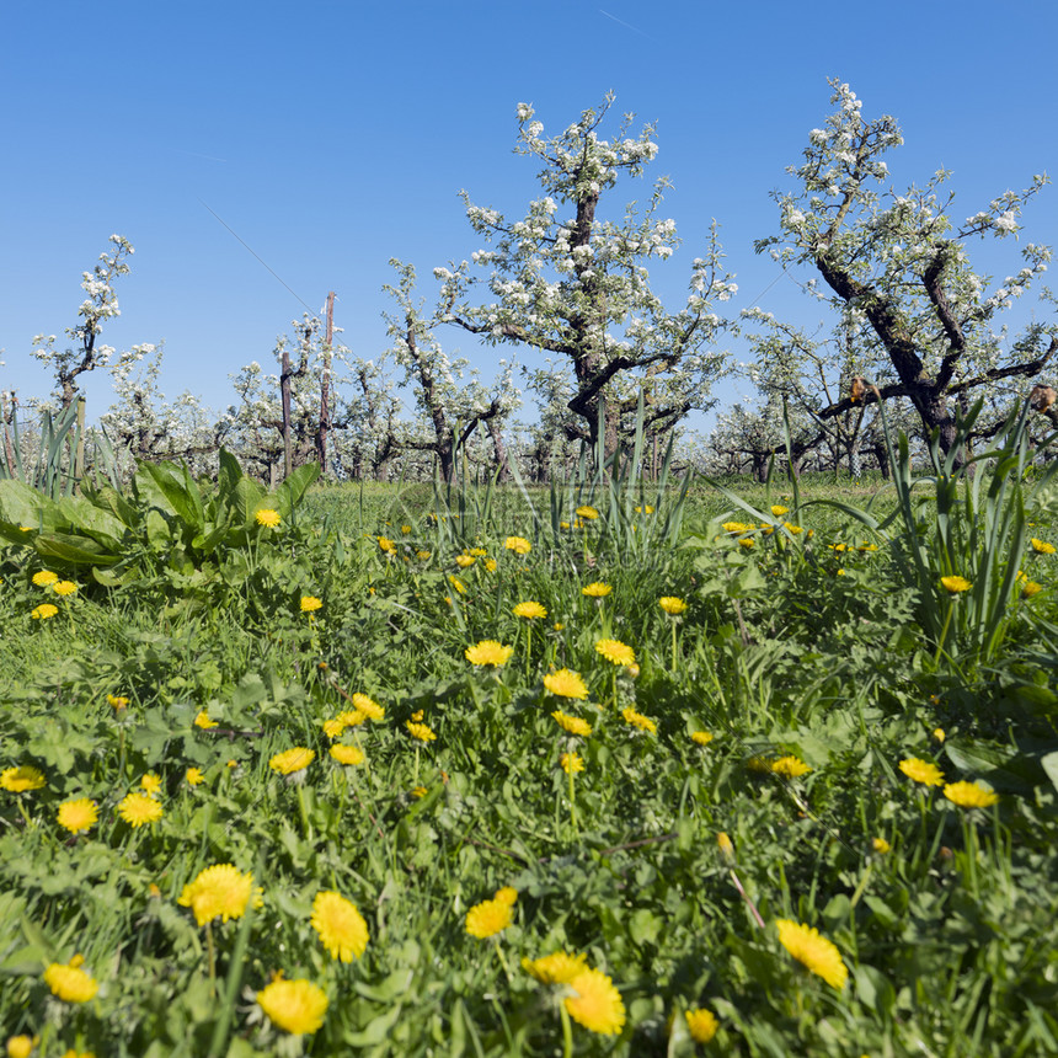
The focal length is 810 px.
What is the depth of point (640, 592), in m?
0.595
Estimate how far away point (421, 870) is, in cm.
45.3
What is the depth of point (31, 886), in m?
0.438
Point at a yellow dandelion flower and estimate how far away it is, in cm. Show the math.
Location: (219, 893)
Opposite edges: (177, 902), (258, 888)
Apparent size = sqrt((258 - 177)**2 + (902 - 888)**2) = 82 px
Real size ~ 4.2 cm
Depth = focal length * real size / apparent size = 810 * 4.2 / 82 = 41.5 cm
